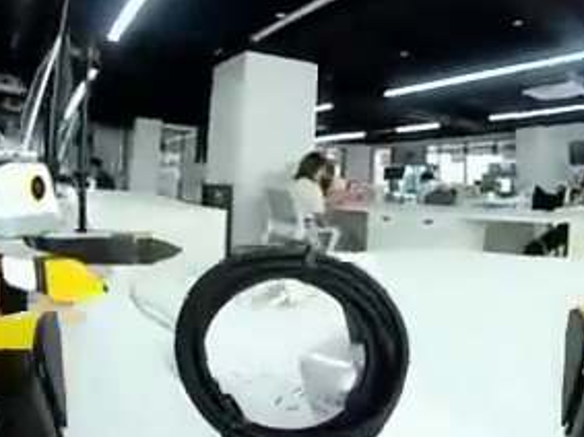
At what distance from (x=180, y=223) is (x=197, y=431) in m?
2.083

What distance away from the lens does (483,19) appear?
12.095ft

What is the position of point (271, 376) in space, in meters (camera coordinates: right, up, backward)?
(-0.015, -0.115, -0.302)

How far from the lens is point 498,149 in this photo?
486.4 centimetres

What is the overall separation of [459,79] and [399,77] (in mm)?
797

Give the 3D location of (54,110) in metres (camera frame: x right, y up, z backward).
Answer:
(-0.585, 0.238, -0.932)

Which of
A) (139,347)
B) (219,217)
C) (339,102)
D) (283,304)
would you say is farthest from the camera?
(339,102)

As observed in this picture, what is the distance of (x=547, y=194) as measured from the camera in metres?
2.712

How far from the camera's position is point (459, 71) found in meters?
4.674

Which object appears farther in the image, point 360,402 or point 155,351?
point 155,351

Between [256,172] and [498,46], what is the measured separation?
10.046ft

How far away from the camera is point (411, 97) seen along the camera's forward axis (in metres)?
5.110

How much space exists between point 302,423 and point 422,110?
17.830 ft

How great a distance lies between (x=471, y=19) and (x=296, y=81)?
217.3cm

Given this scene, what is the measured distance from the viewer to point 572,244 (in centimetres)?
192.5

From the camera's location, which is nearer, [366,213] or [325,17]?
[366,213]

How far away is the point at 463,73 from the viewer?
15.239ft

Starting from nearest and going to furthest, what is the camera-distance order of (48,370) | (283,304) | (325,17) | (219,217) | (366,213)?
(48,370) → (283,304) → (219,217) → (366,213) → (325,17)

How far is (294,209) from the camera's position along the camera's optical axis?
3.332m

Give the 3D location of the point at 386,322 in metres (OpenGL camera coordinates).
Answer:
(0.037, -0.043, -0.170)

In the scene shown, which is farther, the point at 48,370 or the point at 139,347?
the point at 139,347

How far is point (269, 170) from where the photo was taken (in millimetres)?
4823

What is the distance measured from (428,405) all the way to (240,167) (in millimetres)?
4559
